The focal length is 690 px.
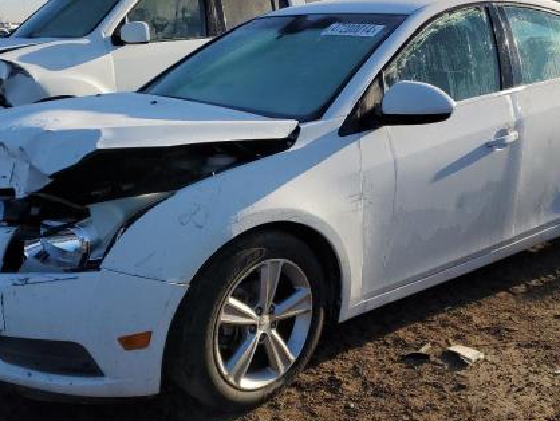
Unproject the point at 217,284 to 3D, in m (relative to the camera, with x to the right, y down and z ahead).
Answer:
(-0.24, 0.29, 2.68)

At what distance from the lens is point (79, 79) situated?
5992 millimetres

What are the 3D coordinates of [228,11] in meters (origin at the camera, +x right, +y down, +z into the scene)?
(-0.53, -2.05, 7.08)

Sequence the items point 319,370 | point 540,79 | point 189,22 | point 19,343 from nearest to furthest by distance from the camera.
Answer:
point 19,343, point 319,370, point 540,79, point 189,22

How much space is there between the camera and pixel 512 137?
12.2ft

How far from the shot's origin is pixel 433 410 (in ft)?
9.83

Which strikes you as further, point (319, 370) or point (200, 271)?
point (319, 370)

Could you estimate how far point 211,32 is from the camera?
702 cm

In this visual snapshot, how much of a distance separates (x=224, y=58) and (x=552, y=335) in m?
2.36

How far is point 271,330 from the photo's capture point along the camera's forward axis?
298 centimetres

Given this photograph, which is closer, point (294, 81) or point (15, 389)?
point (15, 389)

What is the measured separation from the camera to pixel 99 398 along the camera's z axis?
2634 millimetres

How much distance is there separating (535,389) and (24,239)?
90.5 inches

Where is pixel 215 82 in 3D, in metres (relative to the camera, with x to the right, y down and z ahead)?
(-0.36, -0.70, 3.78)

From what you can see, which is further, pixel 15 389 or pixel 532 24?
pixel 532 24

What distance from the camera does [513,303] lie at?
4.07 metres

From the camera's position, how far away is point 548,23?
167 inches

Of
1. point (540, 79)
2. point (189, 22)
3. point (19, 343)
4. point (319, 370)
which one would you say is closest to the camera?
point (19, 343)

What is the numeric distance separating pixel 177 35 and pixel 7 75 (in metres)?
1.82

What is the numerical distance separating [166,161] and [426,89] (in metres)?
1.19

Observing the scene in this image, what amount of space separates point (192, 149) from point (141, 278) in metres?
0.62

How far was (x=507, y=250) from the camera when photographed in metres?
3.95

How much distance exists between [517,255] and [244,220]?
2.80 meters
